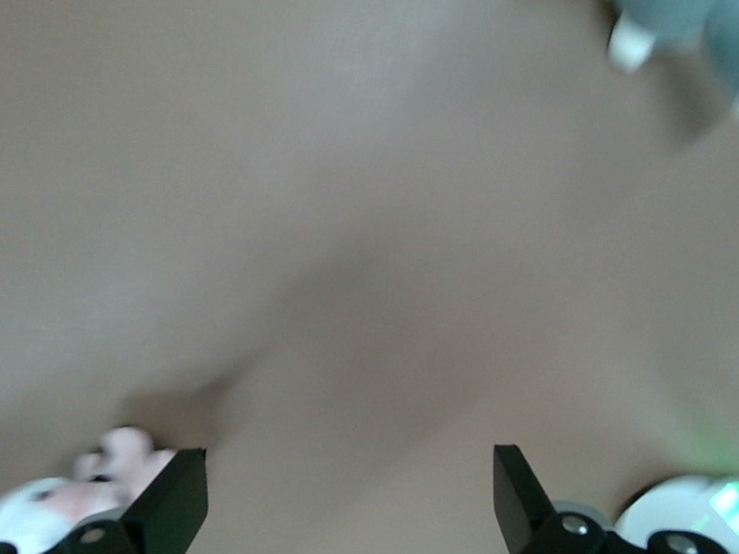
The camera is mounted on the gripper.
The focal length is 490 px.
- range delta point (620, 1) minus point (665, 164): -79 millimetres
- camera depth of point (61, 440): 571 millimetres
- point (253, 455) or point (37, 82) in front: point (37, 82)
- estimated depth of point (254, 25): 446 millimetres
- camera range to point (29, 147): 473 millimetres
